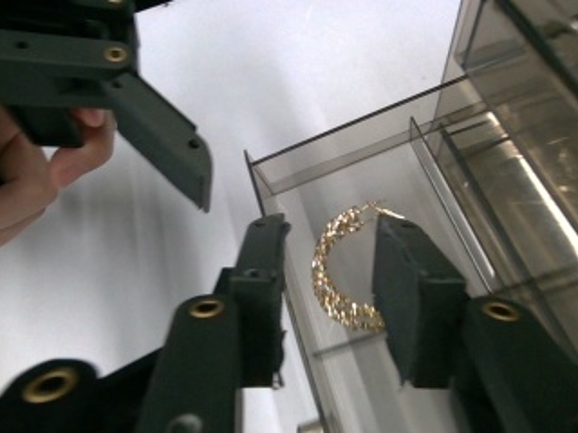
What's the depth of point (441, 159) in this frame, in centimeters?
Around 18.3 centimeters.
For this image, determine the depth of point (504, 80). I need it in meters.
Point (504, 80) sits about 0.116 meters away.
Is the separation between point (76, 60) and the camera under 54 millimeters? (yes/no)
no
